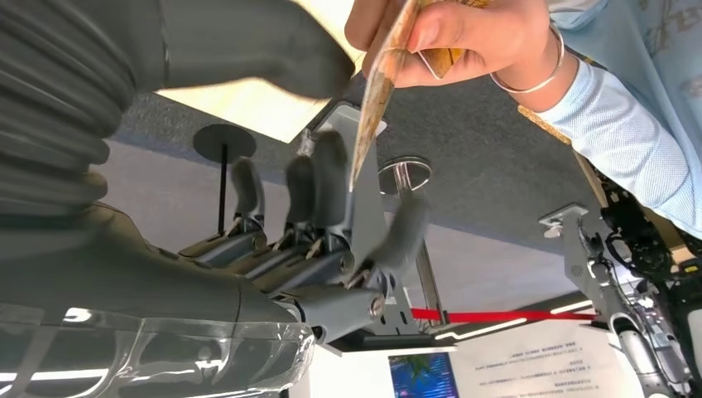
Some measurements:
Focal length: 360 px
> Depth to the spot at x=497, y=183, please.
101.1in
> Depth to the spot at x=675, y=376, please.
51.8in
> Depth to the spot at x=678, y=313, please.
53.7in
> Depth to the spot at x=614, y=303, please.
60.5in
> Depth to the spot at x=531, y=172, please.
97.7in
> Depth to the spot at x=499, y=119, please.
75.9in
